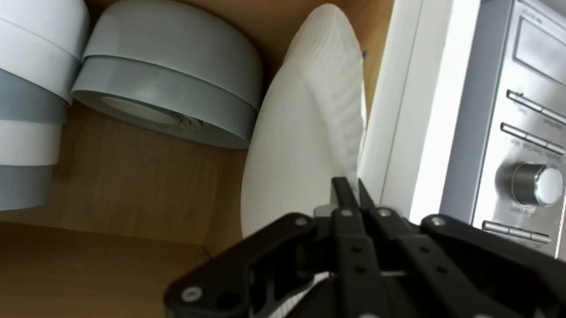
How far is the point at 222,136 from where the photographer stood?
347 mm

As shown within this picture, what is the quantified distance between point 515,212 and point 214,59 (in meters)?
0.259

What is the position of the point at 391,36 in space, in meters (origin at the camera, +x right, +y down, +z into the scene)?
(0.059, -0.069, 0.181)

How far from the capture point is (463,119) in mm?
215

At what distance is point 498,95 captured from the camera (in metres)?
0.200

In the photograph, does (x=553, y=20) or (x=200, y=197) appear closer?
(x=553, y=20)

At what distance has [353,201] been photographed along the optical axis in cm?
13.7

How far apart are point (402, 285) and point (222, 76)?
0.251 metres

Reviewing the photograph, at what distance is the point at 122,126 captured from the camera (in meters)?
0.434

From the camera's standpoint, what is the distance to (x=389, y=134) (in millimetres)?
182

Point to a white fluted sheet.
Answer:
(296,145)

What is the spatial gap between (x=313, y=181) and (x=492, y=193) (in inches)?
4.42

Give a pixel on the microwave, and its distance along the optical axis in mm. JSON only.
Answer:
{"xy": [517, 145], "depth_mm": 207}

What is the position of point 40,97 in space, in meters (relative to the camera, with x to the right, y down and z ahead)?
(-0.200, -0.051, 0.265)

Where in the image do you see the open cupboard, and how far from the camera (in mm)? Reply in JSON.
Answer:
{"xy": [132, 190], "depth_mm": 440}

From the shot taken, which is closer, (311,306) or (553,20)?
(311,306)

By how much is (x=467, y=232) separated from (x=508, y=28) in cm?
16.2

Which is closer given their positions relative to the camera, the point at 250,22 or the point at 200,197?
the point at 250,22

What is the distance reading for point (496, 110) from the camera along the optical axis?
200 mm

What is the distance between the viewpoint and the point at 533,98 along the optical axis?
0.692 ft
